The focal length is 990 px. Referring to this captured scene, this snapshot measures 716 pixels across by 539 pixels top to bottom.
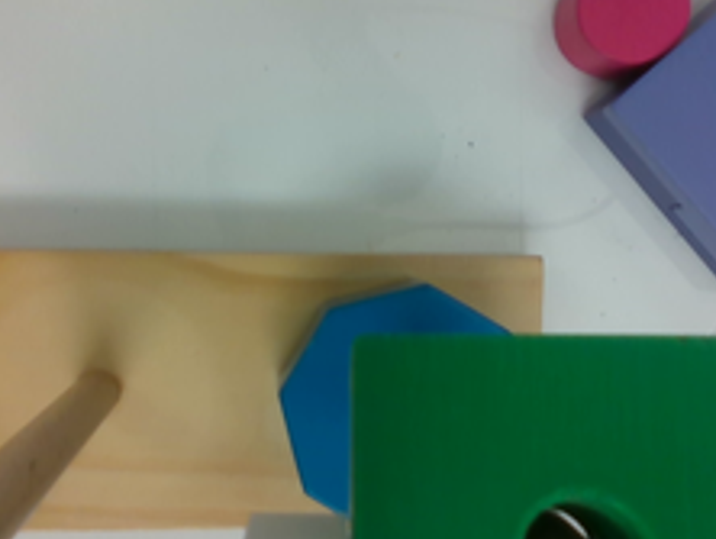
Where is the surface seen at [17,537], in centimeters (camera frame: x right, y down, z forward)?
(-10.9, 8.5, 31.4)

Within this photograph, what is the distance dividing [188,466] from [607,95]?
6.94 inches

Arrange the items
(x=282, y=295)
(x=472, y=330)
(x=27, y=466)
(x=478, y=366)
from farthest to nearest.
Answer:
(x=282, y=295) > (x=472, y=330) > (x=27, y=466) > (x=478, y=366)

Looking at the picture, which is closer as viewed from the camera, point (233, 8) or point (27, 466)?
point (27, 466)

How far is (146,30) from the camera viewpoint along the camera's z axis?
310 millimetres

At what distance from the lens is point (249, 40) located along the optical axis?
313 millimetres

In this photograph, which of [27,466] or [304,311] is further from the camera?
[304,311]

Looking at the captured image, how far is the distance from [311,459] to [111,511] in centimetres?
6.9

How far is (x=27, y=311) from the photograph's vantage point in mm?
295

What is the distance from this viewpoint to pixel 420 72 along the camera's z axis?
318 mm

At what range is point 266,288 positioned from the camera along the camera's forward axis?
11.82 inches

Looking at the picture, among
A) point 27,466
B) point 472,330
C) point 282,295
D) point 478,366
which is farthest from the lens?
point 282,295

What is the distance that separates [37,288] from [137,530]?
0.085 m

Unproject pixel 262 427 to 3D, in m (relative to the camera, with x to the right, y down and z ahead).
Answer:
(-0.029, 0.049, 0.303)

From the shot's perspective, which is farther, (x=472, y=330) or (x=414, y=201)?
(x=414, y=201)

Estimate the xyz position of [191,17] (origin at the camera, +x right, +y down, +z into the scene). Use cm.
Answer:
(-5.2, -7.9, 31.1)

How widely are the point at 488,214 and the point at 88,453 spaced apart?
146 mm

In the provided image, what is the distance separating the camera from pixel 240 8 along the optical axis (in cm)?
31.2

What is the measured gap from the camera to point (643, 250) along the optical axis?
32.7 cm

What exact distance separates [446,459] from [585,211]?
225 mm

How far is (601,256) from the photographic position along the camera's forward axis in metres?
0.326

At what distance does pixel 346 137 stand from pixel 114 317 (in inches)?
3.64

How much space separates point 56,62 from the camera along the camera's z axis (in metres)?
0.308
